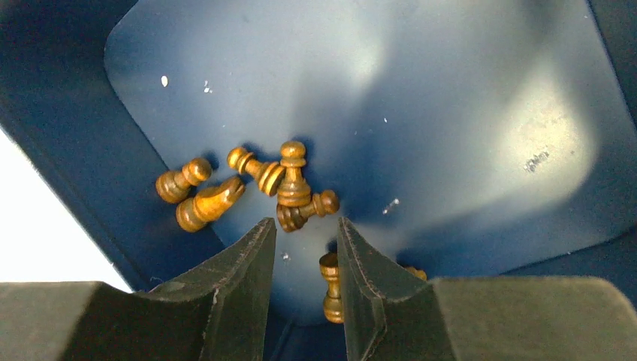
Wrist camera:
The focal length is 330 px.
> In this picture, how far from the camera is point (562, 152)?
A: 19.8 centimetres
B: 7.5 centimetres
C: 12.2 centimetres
C
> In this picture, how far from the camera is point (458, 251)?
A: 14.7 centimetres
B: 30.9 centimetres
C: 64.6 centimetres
A
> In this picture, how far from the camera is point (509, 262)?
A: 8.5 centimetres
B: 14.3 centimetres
B
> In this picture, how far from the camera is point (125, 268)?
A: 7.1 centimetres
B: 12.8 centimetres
B
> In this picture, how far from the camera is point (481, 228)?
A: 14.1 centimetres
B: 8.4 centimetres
A
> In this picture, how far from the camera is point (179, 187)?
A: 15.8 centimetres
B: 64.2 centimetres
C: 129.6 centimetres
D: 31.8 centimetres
A
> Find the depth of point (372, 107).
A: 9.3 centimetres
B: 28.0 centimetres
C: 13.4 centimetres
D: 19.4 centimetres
C
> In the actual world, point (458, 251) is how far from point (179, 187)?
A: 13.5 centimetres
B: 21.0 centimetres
A
